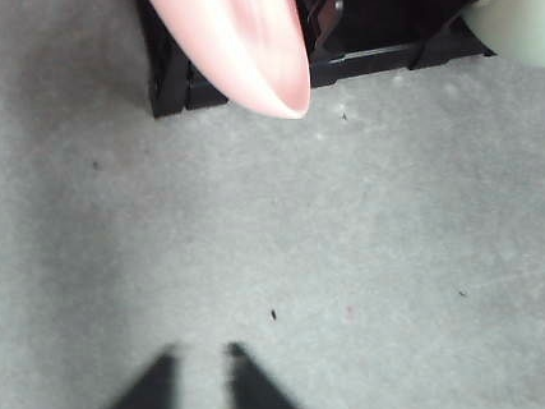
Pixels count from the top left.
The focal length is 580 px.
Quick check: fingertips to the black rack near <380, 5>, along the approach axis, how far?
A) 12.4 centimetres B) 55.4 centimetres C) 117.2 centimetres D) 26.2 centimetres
D) 26.2 centimetres
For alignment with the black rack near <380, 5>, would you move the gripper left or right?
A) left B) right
B) right
